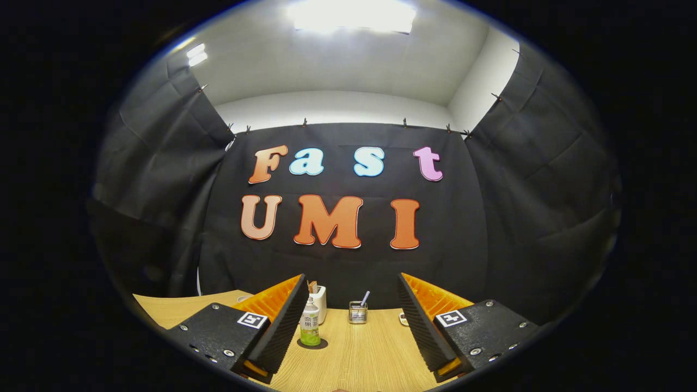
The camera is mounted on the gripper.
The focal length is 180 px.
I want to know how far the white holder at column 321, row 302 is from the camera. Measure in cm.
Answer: About 60.4 cm
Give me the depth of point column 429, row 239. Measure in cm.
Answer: About 84.7 cm
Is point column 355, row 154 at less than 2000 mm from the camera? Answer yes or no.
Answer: Yes
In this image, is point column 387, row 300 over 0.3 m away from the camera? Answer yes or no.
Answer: Yes
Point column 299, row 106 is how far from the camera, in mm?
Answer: About 2250 mm
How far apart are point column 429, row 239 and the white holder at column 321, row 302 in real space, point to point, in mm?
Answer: About 621 mm
